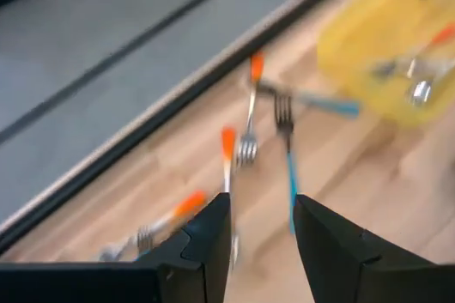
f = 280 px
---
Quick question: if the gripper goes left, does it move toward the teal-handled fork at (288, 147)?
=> No.
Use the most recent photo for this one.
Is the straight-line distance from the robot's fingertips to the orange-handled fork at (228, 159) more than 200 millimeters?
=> Yes.
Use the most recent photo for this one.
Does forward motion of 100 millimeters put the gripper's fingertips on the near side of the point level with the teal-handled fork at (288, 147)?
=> Yes.
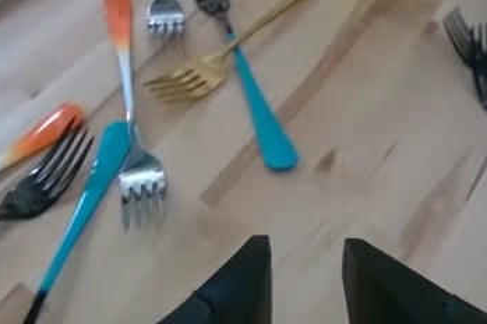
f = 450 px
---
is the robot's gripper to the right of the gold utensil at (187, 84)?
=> Yes.
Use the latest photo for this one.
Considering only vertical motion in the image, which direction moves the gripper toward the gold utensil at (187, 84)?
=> Up.
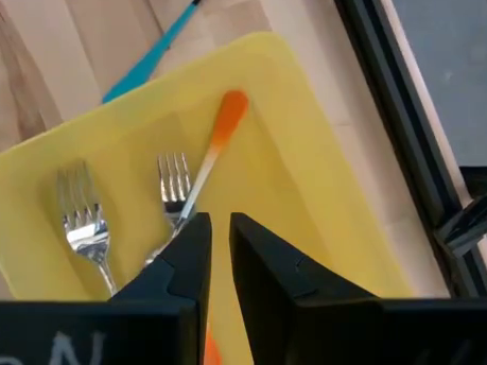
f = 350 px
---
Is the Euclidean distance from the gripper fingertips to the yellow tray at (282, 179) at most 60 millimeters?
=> No.
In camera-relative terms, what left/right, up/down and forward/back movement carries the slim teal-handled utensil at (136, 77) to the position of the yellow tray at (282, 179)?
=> Right by 104 millimeters, down by 71 millimeters and forward by 6 millimeters.
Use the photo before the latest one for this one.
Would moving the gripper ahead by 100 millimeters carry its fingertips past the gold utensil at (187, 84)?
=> No.
